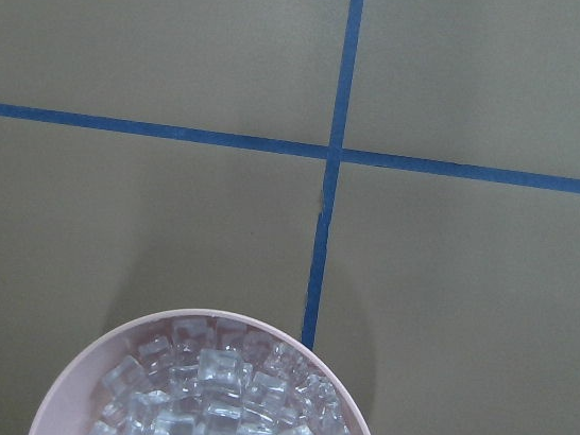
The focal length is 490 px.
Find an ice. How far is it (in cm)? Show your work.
Location: (126, 376)
Edges: (113, 395), (142, 369)
Size in the image = √((142 − 113)² + (395 − 369)²) = 39 px
True size ≈ 2.5 cm
Depth = focal length × true size / size in the image = 490 × 2.5 / 39 = 31.4 cm
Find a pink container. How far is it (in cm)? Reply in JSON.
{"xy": [66, 417], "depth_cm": 30.1}
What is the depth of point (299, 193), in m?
0.372
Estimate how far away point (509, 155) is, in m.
0.360
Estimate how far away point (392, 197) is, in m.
0.365
